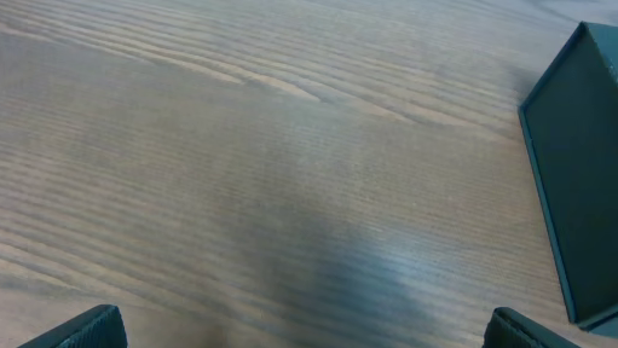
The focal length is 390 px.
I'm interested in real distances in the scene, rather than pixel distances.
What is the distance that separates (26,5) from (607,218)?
45.7 cm

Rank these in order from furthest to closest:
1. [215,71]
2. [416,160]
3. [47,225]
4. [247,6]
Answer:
[247,6] > [215,71] > [416,160] > [47,225]

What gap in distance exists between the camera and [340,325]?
20.2 centimetres

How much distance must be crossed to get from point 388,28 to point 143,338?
0.34 meters

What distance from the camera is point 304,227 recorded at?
0.24 metres

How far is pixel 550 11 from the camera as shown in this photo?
1.457 feet

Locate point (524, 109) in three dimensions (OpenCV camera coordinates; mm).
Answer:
(174, -52, 321)

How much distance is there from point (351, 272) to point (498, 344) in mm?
136

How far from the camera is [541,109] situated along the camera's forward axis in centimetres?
29.7

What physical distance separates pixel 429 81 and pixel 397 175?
115 mm

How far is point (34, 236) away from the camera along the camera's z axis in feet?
0.69

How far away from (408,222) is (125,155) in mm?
187

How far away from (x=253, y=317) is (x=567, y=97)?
247 mm

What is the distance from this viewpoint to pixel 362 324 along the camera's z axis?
20.4cm

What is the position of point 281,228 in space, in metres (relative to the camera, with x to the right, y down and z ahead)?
(-0.017, 0.033, 0.233)

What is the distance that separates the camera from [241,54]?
0.33 meters

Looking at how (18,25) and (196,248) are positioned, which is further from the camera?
(18,25)

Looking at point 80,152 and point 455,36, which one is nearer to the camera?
point 80,152

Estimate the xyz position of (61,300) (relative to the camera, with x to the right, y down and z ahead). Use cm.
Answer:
(-12.6, 6.4, 19.3)

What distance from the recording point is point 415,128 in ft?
0.99

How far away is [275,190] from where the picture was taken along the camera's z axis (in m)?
0.25

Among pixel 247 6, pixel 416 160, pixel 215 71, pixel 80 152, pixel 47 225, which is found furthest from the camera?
pixel 247 6
